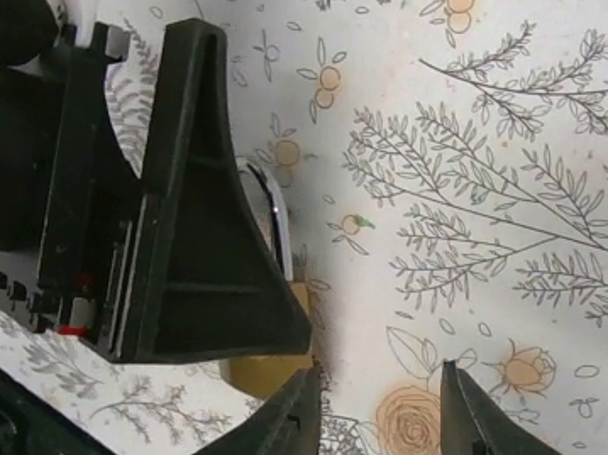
Q: What is the distance between the camera and the point at (x=14, y=14)? (in inches)
A: 8.2
Q: Compute the depth of the point at (x=214, y=403) in camera coordinates. (in inches)
A: 13.0
Q: distance from camera to the point at (x=192, y=83)? (in inches)
A: 7.7
Q: How much distance separates the camera from the point at (x=524, y=369)? (in inches)
A: 9.0
